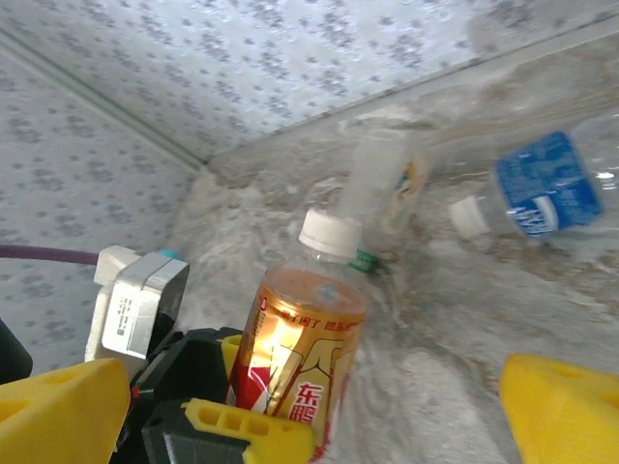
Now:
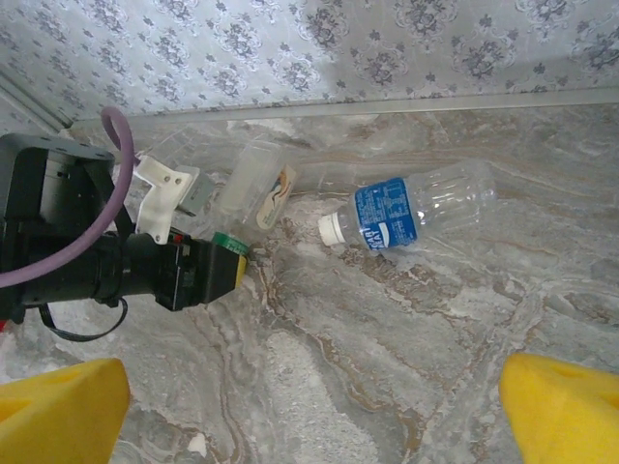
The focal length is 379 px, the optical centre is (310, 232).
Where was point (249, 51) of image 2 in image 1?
[348, 40]
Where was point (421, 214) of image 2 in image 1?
[603, 174]
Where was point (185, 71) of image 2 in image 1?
[290, 81]
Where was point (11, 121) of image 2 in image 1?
[164, 168]
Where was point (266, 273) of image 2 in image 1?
[395, 280]
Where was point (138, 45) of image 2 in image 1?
[245, 69]
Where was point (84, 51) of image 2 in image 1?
[205, 89]
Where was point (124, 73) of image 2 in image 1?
[239, 101]
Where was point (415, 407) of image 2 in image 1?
out of view
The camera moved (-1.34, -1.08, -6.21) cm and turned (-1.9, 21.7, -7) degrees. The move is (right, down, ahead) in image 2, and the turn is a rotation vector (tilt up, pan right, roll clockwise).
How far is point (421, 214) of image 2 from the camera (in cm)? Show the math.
In image 1: (603, 174)
Lens distortion: small
Corrected for the turn = (603, 174) rotated by (1.9, -21.7, 7) degrees = (424, 195)
Parallax in y = 195 − 214 = -19 px
Pixels from centre = 195 − 232 = -37 px
Depth = (focal length × move down − pixels from centre × move ahead) ÷ parallax = (379 × (-1.08) − (-37) × (-6.21)) ÷ (-19) = (-409.32 − 229.77) ÷ (-19) = -639.09 ÷ (-19) = 33.6 cm
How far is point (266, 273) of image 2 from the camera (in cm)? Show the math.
In image 1: (395, 280)
Lens distortion: small
Corrected for the turn = (395, 280) rotated by (1.9, -21.7, 7) degrees = (244, 268)
Parallax in x = 244 − 266 = -22 px
Pixels from centre = 244 − 310 = -66 px
Depth = (focal length × move right − pixels from centre × move ahead) ÷ parallax = (379 × (-1.34) − (-66) × (-6.21)) ÷ (-22) = (-507.86 − 409.86) ÷ (-22) = -917.72 ÷ (-22) = 41.7 cm
